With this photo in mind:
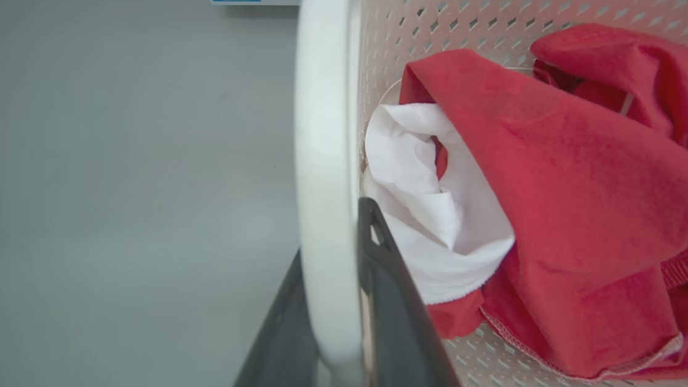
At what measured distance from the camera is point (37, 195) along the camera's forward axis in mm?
391

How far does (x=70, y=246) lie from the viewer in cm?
38.6

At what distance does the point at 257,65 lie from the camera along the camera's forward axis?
43.9cm

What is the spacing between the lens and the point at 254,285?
0.358 metres

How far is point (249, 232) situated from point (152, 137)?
19.6cm

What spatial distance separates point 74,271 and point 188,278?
15.2 centimetres

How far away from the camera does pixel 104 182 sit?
1.317 ft

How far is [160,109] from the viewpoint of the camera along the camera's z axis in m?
0.420

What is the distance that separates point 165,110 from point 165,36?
11.4cm

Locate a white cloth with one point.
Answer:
(419, 177)

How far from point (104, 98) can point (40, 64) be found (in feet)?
0.361

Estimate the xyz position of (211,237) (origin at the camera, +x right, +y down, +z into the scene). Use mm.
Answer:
(-174, 58, 396)

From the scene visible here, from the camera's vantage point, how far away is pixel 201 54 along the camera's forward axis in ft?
1.426

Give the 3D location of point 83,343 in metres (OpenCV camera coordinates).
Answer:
(-0.332, 0.191, 0.367)

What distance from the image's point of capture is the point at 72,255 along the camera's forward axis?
0.384 meters
